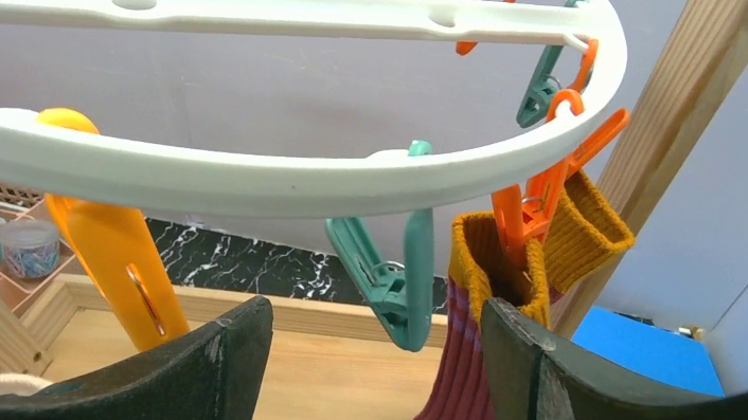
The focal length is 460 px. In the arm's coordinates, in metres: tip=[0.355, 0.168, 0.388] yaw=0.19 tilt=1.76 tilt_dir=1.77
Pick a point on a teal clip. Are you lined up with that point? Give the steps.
Teal clip: pixel (392, 284)
Where the gripper would land if lowered vertically: (373, 306)
Gap right in the image ~ 0.005 m
Gap up in the image ~ 0.004 m
Image right, in the arm's axes = (cos(yaw), sin(yaw)) = (cos(0.19), sin(0.19)) = (0.982, 0.189)
Image up, in the arm's axes = (-sin(yaw), cos(yaw)) = (-0.189, 0.982)
Move = gap right * image right + gap up * image up = 0.005 * (0.982, 0.189) + 0.004 * (-0.189, 0.982) = (0.004, 0.005) m
Target = tip + move = (0.355, 0.168) + (0.004, 0.005) = (0.359, 0.173) m
Distance to move = sqrt(0.004**2 + 0.005**2) = 0.006 m
Lined up (within 0.02 m)? 0.006 < 0.02, so yes
